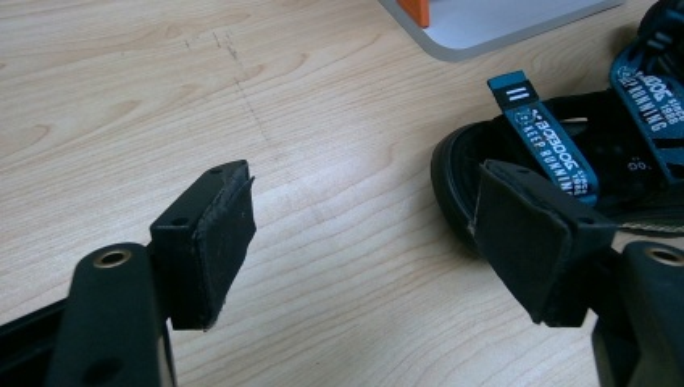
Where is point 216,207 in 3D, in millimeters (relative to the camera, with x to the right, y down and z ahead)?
(-29, 3, 82)

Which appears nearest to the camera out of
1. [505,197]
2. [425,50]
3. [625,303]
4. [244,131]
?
[625,303]

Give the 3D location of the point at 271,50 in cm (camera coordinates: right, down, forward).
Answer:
(-5.1, -10.4, 25.4)

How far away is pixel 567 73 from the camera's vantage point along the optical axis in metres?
0.28

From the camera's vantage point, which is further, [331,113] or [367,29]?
[367,29]

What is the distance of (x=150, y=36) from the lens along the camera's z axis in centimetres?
25.0

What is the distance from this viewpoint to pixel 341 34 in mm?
271

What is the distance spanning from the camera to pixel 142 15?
259mm

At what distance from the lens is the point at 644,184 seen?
153 mm

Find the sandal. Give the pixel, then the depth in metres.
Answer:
(565,162), 0.150 metres

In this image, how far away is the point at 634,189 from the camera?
6.04 inches

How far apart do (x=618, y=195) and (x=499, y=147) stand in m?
0.06

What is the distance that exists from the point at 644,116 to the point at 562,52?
161 mm

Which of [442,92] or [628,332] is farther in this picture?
[442,92]

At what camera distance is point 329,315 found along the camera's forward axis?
6.67 inches

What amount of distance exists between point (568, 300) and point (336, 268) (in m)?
0.12

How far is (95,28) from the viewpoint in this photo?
0.25 metres

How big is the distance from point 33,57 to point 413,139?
256 millimetres
